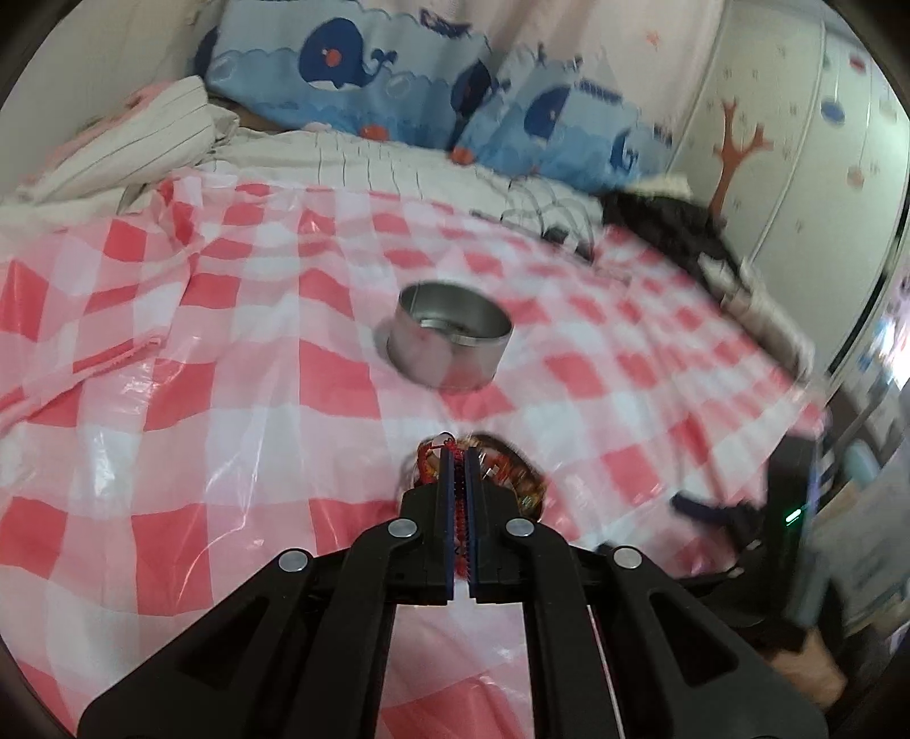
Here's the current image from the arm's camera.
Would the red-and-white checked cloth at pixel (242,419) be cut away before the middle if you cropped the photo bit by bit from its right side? no
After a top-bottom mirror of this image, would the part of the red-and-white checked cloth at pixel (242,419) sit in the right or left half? left
